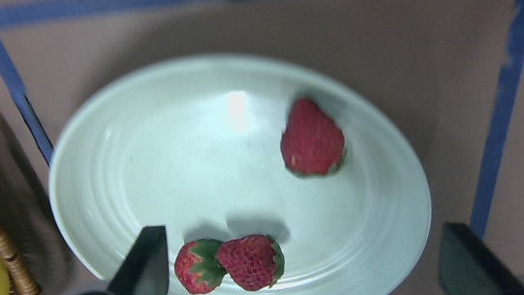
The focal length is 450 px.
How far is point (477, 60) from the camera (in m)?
0.200
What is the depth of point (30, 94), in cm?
22.3
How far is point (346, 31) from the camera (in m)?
0.194
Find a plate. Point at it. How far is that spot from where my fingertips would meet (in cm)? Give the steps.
Where the fingertips would meet: at (302, 231), depth ≈ 15.9 cm
Plate: at (172, 147), depth ≈ 22.9 cm
Ahead = object depth - fingertip depth = 22.9 - 15.9 = 7.0 cm
Right of the fingertips ≈ -6.0 cm
Down from the fingertips ≈ -2.6 cm
Total distance = sqrt(ahead^2 + right^2 + down^2) = sqrt(7.0^2 + (-6.0)^2 + (-2.6)^2) = 9.6 cm
